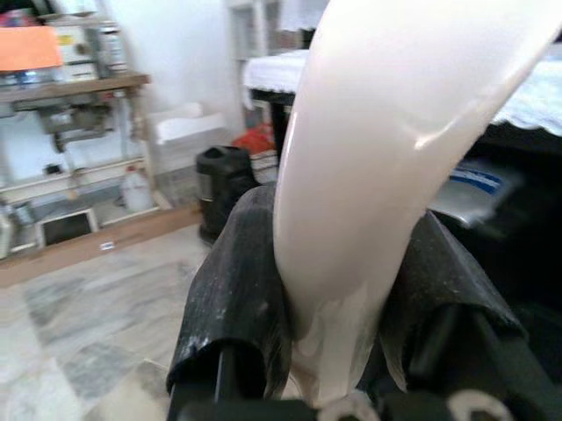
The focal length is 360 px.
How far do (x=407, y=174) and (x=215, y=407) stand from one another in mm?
64

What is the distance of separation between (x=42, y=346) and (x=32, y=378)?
0.393 ft

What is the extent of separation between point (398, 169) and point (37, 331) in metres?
1.45

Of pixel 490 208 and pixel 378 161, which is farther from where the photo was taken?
pixel 490 208

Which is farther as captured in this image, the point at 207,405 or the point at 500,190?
the point at 500,190

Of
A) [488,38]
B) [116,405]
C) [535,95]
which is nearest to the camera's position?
[488,38]

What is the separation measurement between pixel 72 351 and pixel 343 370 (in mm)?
1278

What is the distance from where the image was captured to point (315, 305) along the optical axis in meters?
0.06

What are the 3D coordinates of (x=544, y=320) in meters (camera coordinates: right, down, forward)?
(0.585, 0.258, 0.793)

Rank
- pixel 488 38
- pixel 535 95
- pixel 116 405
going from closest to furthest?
pixel 488 38
pixel 535 95
pixel 116 405

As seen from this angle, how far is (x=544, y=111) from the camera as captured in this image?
636 mm

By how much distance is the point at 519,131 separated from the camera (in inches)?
26.95

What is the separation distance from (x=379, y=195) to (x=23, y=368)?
1339 millimetres

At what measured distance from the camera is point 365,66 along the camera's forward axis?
7.1cm

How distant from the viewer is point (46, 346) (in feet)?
3.65

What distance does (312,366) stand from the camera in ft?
0.24

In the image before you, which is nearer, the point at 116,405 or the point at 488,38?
the point at 488,38

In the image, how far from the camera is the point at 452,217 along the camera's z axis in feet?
2.41

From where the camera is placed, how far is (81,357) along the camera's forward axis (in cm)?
106.4

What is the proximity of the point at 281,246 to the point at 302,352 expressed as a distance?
0.082ft

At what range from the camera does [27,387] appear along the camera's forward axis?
992 millimetres

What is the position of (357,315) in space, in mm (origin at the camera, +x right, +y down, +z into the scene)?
(14, 20, 65)

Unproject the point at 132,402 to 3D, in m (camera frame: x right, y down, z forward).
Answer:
(-0.394, 0.516, 0.924)
